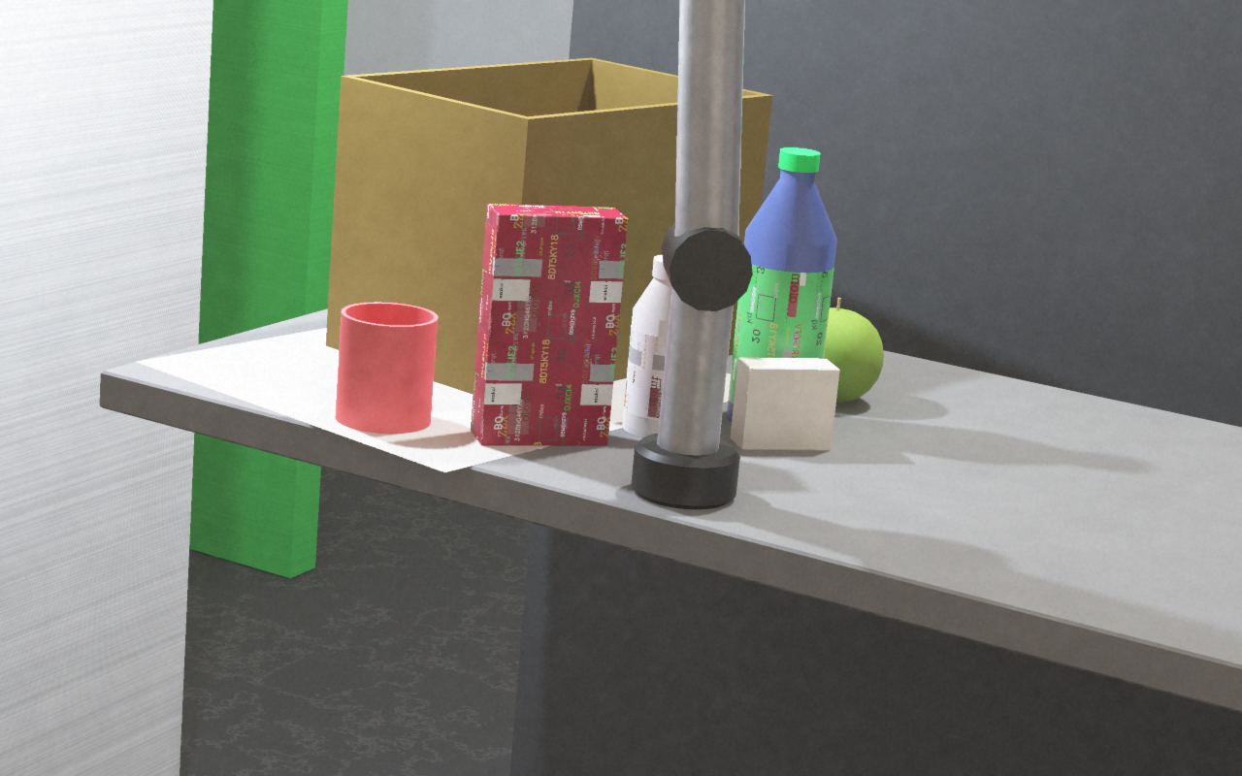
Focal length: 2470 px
### depth of the bottle at (787, 271)
Report lengths in feet. Digits only.
6

### Under 8 ft from the camera, the mug at (385, 368)? (yes/no)
Yes.

### When you look at this picture and think about how far things are from the camera, which would you say is nearer, the surface at (702, 421) or the surface at (760, 133)?
surface at (702, 421)

### Which one is farther, camera-wise: the box at (784, 404) or the surface at (322, 294)?
surface at (322, 294)

### Can you tell me whether the surface at (691, 21) or the surface at (155, 234) is closer to the camera?
surface at (691, 21)

